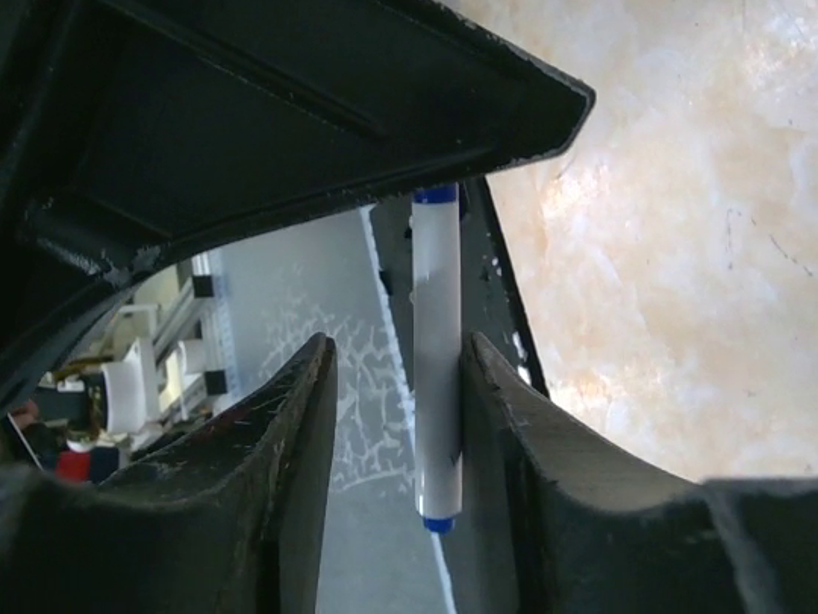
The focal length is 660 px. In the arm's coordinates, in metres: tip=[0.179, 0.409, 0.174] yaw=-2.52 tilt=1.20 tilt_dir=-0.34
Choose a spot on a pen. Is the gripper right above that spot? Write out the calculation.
Pen: at (435, 341)
Going straight down, the gripper lands at: (399, 345)
Offset right in the image ~ 0.024 m
Offset up in the image ~ 0.004 m
Image right, in the arm's axes = (cos(yaw), sin(yaw)) = (cos(-2.52), sin(-2.52)) = (-0.813, -0.582)
Image up, in the arm's axes = (-sin(yaw), cos(yaw)) = (0.582, -0.813)
Move = offset right * image right + offset up * image up = 0.024 * (-0.813, -0.582) + 0.004 * (0.582, -0.813) = (-0.017, -0.017) m
Target = tip + move = (0.179, 0.409) + (-0.017, -0.017) = (0.162, 0.392) m
Distance to move = sqrt((-0.017)**2 + (-0.017)**2) = 0.024 m
Lined up (within 0.02 m)? 0.024 >= 0.02, so no
